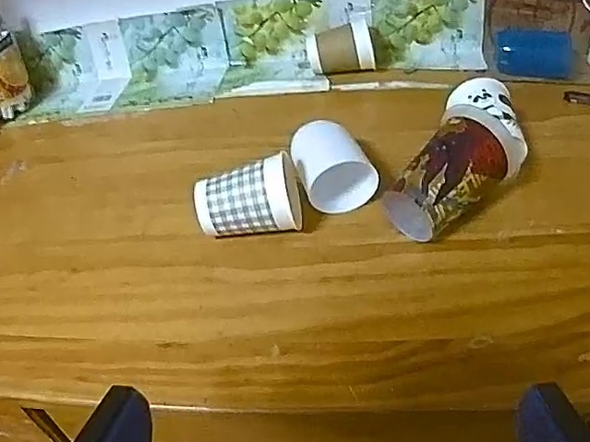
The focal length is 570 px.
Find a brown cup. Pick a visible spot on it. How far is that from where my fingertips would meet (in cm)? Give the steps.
Where the fingertips would meet: pixel (342, 397), depth ≈ 12.9 cm
Brown cup: pixel (342, 46), depth ≈ 70.8 cm
Forward = object depth - fingertip depth = 70.8 - 12.9 = 57.9 cm
Right of the fingertips ≈ 0.5 cm
Down from the fingertips ≈ -28.8 cm
Straight-line distance = sqrt(forward^2 + right^2 + down^2) = sqrt(57.9^2 + 0.5^2 + (-28.8)^2) = 64.7 cm
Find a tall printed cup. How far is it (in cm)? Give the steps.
Pixel: (451, 170)
Opposite edges: (407, 237), (498, 120)
Span in pixels = sqrt((498 - 407)^2 + (237 - 120)^2) = 148 px
Real span ≈ 13.4 cm
Distance = focal length * real span / span in pixels = 570 * 13.4 / 148 = 51.6 cm
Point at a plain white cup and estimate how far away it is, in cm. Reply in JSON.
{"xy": [331, 167], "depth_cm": 50.5}
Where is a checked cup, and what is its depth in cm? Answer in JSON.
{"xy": [246, 195], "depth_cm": 48.4}
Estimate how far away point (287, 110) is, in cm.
68.8
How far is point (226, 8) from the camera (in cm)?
73.8
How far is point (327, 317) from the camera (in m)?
0.450
